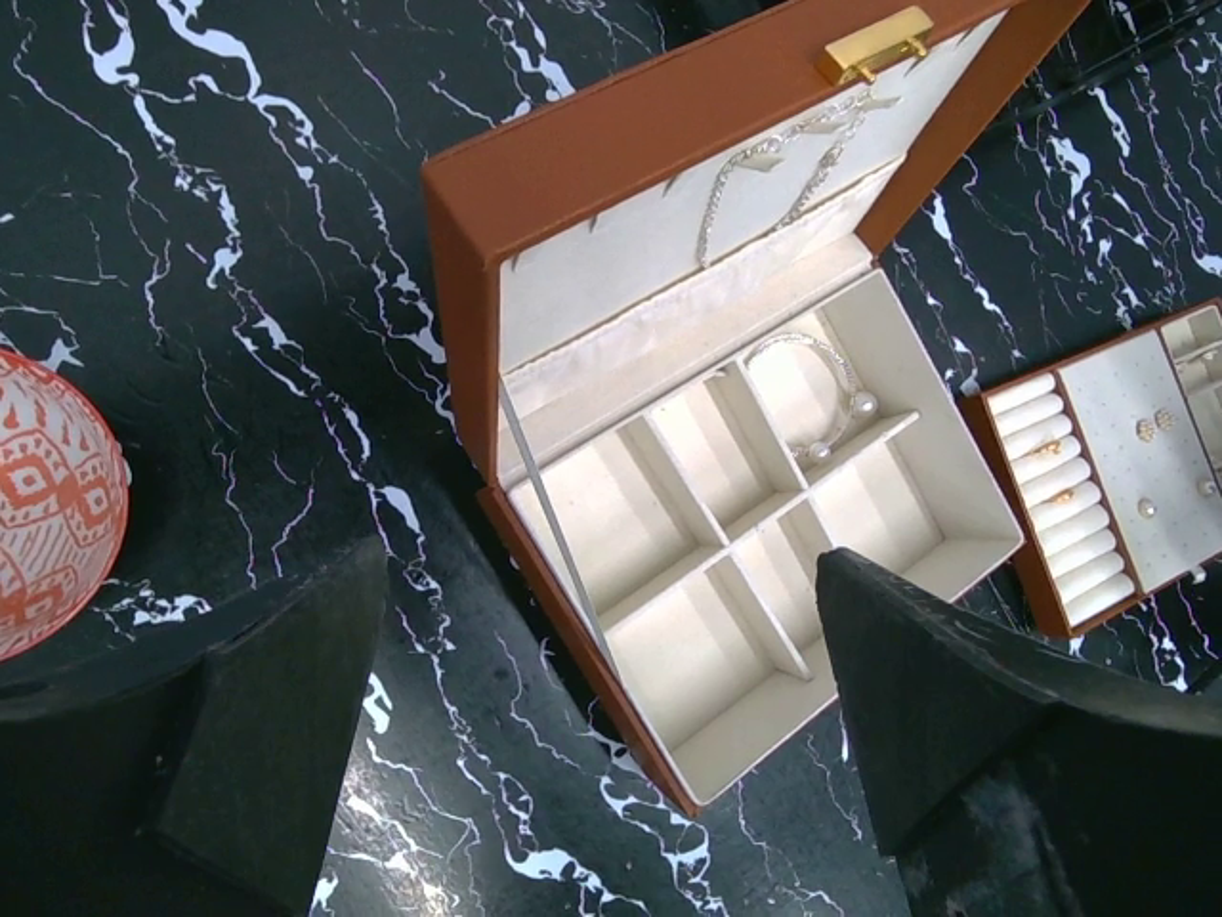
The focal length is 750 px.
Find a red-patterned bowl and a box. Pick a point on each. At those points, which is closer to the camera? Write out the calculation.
Red-patterned bowl: at (62, 459), depth ≈ 30.5 cm
Box: at (1100, 444), depth ≈ 46.3 cm
Compare the depths: 30.5 < 46.3
Answer: red-patterned bowl
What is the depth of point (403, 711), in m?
0.351
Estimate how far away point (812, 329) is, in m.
0.426
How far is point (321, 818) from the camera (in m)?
0.114
